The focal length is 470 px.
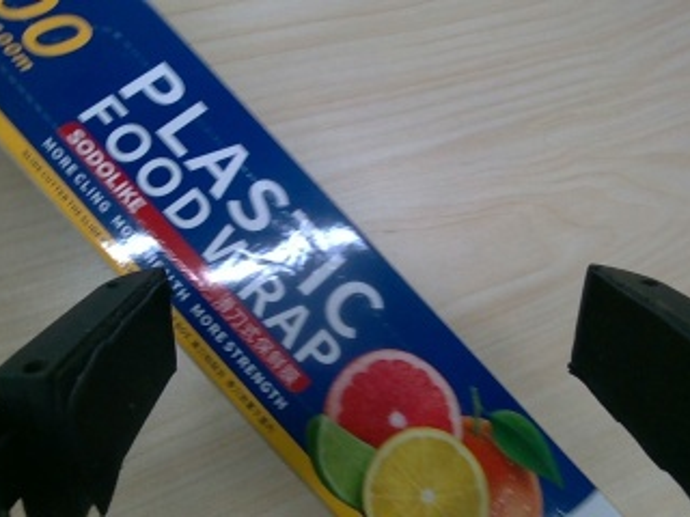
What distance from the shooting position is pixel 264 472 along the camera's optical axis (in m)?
0.15

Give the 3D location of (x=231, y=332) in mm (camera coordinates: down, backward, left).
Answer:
(18, -115, 28)

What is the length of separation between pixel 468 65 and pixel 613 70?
0.07 metres

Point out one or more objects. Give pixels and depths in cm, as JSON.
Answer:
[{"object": "box", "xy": [225, 227], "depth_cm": 12.0}]

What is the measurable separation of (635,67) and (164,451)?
0.813 feet

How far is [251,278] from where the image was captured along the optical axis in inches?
4.67

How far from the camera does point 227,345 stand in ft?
0.38

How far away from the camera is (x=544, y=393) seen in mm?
177

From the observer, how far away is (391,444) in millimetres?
113

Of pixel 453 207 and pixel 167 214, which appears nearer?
pixel 167 214

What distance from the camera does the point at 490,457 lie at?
115 mm

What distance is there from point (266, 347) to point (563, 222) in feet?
0.45

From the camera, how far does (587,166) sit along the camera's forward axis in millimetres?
199

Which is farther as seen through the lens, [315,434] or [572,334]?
[572,334]

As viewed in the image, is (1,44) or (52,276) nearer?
(1,44)

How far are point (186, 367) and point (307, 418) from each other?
2.34 inches

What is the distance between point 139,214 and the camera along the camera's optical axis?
0.385ft

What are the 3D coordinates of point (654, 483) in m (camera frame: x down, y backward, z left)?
(0.085, -0.179, -0.116)
